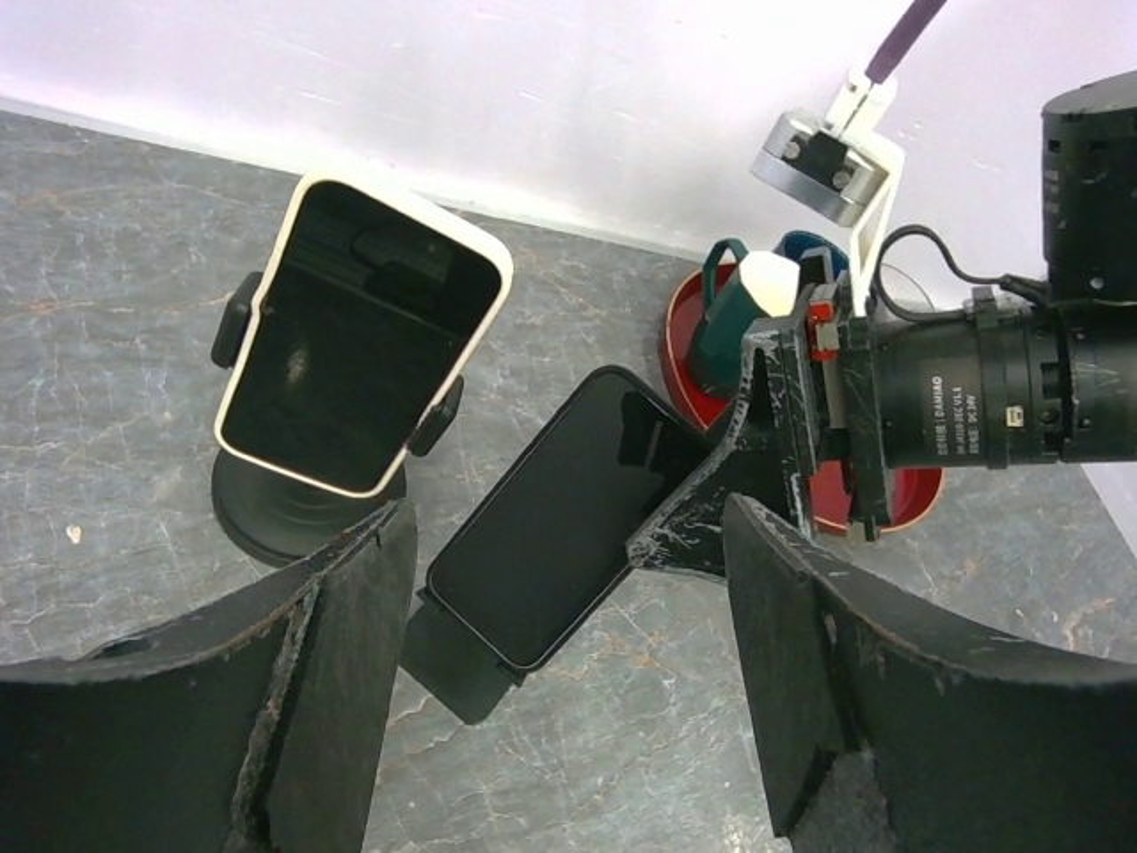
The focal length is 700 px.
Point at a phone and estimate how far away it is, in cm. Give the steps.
Location: (530, 564)
Edge pixels: (475, 632), (665, 404)
Size in pixels = √((665 − 475)² + (632 − 404)²) = 297 px
Actual size ≈ 15.1 cm
Depth = focal length × actual size ÷ size in pixels = 700 × 15.1 ÷ 297 = 35.6 cm
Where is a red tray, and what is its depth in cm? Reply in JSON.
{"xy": [917, 484], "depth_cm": 64.8}
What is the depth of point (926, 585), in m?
0.593
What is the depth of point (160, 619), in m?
0.359
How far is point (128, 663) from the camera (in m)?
0.066
